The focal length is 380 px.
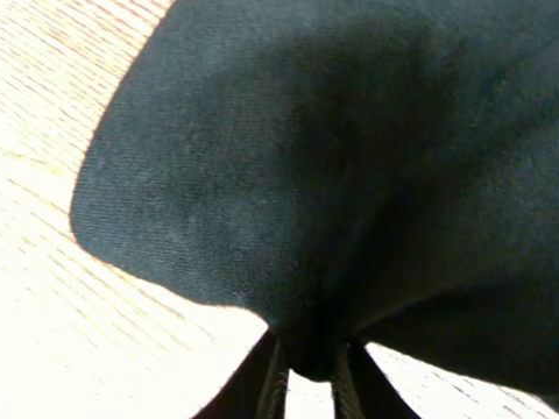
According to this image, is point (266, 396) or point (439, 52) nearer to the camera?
point (266, 396)

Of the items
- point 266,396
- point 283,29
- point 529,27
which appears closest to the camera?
point 266,396

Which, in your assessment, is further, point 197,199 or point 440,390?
point 197,199

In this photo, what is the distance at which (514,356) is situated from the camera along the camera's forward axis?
0.101m

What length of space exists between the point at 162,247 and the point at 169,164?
0.031 metres

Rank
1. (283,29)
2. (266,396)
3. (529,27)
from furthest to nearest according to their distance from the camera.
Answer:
(283,29)
(529,27)
(266,396)

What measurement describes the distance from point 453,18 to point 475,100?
0.024m

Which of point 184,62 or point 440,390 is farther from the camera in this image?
point 184,62

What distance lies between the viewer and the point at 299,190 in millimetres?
125

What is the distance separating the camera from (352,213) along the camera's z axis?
0.122m

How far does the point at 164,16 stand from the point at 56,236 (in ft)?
0.335

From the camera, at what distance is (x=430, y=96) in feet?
0.356

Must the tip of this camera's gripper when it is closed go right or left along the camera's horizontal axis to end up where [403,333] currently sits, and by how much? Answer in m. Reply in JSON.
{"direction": "right", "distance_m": 0.031}

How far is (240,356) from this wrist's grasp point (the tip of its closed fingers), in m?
0.050

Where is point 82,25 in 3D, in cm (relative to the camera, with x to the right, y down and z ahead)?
(-7.5, -7.0, 15.0)

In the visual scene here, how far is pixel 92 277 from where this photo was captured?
0.534ft

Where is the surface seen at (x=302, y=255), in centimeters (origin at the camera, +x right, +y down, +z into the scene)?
(0.8, 1.5, 12.3)

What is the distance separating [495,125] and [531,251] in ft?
0.122

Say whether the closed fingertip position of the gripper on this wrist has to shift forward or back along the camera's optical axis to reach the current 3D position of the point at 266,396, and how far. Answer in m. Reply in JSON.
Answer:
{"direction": "back", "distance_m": 0.031}

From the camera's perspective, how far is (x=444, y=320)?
0.109 metres

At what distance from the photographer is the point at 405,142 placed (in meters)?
0.114

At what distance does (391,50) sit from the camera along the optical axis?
0.109 m

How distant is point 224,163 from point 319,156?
34 millimetres

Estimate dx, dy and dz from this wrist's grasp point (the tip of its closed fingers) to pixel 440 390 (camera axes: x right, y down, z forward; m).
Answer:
(0.041, 0.021, 0.014)

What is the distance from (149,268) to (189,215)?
0.028 metres

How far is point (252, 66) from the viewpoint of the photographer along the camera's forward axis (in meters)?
0.127

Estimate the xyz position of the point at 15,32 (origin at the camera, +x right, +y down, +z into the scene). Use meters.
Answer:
(-0.109, -0.074, 0.165)
